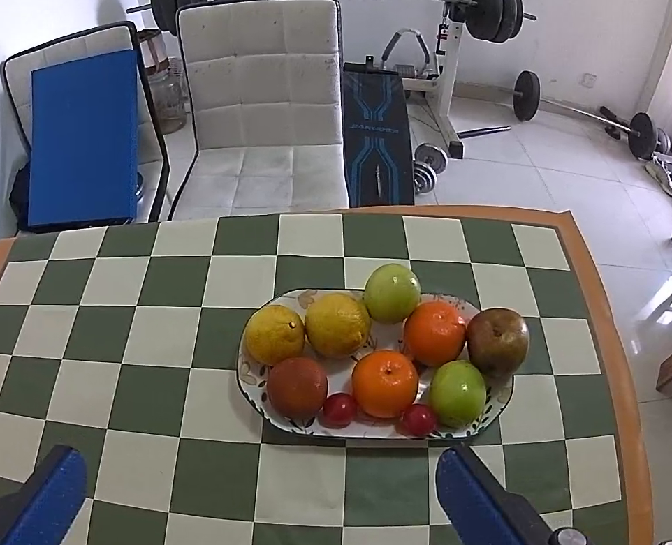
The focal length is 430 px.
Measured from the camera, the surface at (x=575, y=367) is 0.44 meters away.
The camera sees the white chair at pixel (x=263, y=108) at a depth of 1.07 meters.
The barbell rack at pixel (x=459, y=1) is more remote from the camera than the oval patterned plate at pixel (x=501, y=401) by 1.13 meters.
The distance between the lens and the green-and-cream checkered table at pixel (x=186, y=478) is 0.35 meters.
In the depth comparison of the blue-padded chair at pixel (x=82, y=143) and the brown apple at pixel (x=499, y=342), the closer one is the brown apple.
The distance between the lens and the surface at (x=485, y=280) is 0.51 meters.
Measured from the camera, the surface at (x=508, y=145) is 1.99 meters away.
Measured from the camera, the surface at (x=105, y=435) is 0.36 meters away.
